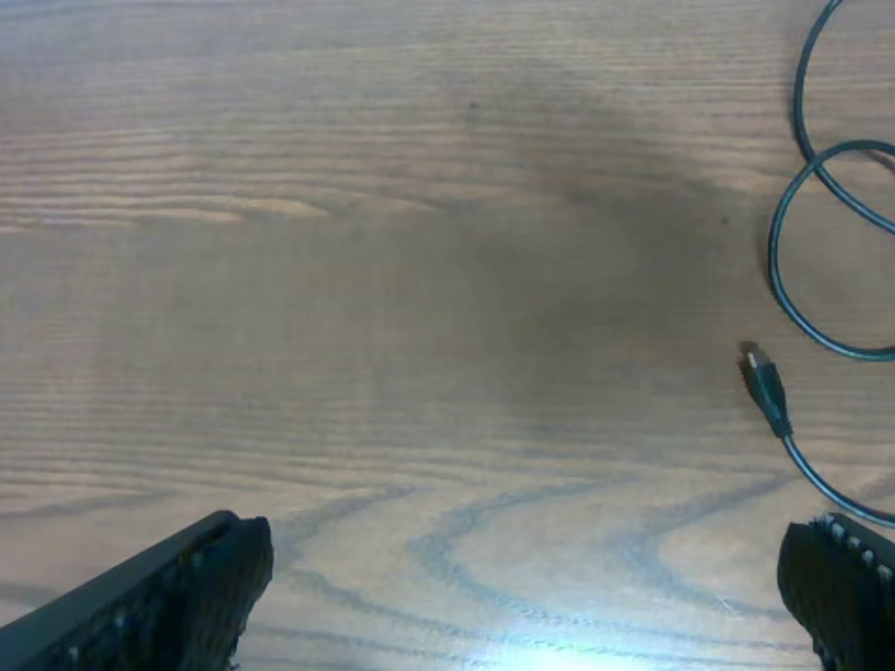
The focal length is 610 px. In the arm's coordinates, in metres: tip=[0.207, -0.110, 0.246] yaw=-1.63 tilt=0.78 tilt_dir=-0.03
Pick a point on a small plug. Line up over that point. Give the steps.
Small plug: pixel (763, 383)
Going straight down, the gripper lands at: (541, 542)
Gap right in the picture: about 0.128 m
Gap up in the picture: about 0.088 m
Picture right, in the arm's axes = (cos(yaw), sin(yaw)) = (cos(-1.63), sin(-1.63)) = (-0.059, -0.998)
Picture up, in the arm's axes = (-sin(yaw), cos(yaw)) = (0.998, -0.059)
Move = gap right * picture right + gap up * picture up = 0.128 * (-0.059, -0.998) + 0.088 * (0.998, -0.059) = (0.080, -0.133) m
Target = tip + move = (0.207, -0.110) + (0.080, -0.133) = (0.287, -0.243) m
Length of the move = sqrt(0.080^2 + (-0.133)^2) = 0.155 m
Already lined up (within 0.02 m)? 0.155 >= 0.02, so no
